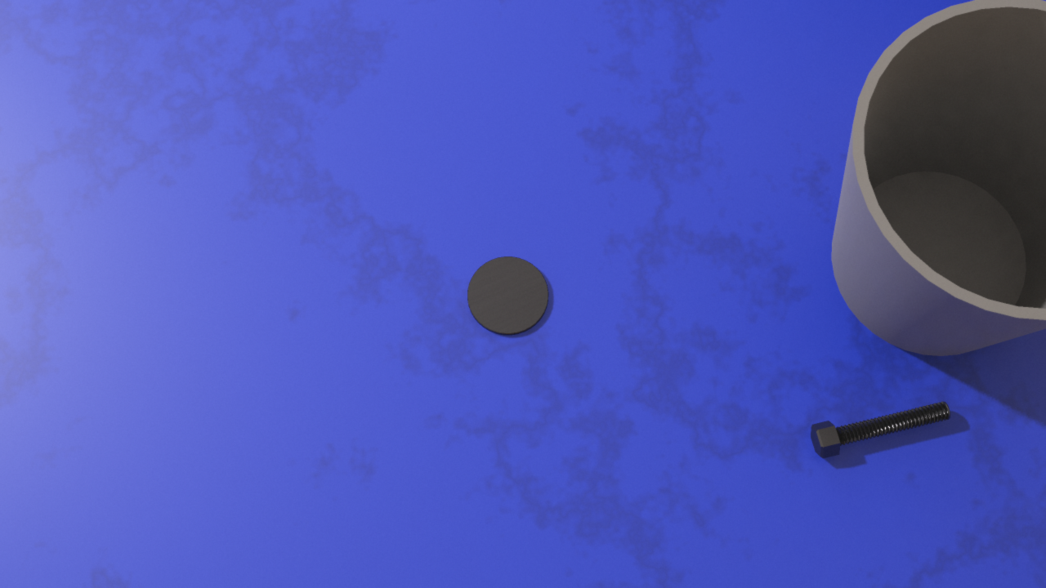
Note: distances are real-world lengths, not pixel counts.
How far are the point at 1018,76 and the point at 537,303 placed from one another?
0.157 m

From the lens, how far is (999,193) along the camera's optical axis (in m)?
0.433

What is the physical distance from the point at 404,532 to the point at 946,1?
254 mm

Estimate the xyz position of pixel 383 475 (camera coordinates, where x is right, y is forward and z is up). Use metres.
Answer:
(-0.042, 0.412, -0.055)

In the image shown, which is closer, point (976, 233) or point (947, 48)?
point (947, 48)

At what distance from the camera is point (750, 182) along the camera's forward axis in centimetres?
44.2

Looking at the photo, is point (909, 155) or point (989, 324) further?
point (909, 155)

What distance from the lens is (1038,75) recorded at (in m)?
0.387

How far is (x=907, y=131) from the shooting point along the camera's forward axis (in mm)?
414

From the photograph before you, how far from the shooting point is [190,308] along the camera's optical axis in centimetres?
42.8

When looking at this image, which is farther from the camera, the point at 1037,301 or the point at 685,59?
the point at 685,59

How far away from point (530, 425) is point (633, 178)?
8.9cm

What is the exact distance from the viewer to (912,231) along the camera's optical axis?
43.3cm

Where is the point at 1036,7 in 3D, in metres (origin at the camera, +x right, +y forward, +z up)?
(0.138, 0.366, 0.077)

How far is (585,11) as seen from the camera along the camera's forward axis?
46.0 centimetres

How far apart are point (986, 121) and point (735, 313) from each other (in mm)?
95

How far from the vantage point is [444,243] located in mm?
435
